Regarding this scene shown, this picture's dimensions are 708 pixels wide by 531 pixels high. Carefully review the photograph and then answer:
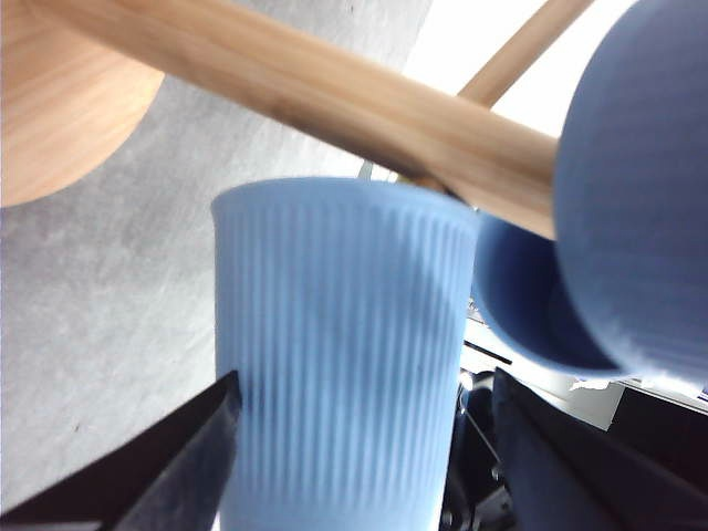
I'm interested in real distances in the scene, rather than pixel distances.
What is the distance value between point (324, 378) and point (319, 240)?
0.032m

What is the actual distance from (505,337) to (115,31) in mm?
154

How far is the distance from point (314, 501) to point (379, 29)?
0.577 metres

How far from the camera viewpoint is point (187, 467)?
9.2cm

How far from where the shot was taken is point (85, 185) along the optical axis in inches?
8.65

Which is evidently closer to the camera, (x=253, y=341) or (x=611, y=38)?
(x=611, y=38)

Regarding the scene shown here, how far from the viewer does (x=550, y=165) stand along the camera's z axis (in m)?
0.121

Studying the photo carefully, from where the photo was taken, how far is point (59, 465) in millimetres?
294

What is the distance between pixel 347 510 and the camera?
117 mm

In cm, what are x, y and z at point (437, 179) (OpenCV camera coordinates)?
(1.8, -2.3, 13.3)

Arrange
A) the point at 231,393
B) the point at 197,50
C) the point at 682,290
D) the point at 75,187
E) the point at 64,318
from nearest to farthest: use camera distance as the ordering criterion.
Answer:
1. the point at 682,290
2. the point at 231,393
3. the point at 197,50
4. the point at 75,187
5. the point at 64,318

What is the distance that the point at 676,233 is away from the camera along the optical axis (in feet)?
0.250

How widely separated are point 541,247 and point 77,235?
0.662ft

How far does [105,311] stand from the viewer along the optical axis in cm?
27.5

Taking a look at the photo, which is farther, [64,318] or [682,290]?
[64,318]

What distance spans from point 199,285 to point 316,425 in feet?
0.971

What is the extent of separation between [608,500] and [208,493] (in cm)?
7.4

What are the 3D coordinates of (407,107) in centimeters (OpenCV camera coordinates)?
(1.0, -4.1, 13.0)

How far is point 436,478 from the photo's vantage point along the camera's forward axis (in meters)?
0.133

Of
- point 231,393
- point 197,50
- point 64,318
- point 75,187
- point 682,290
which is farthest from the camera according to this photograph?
point 64,318

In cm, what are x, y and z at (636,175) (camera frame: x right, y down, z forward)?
(4.3, -1.4, 8.0)

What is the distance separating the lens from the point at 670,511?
0.070 meters

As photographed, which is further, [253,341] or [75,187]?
[75,187]
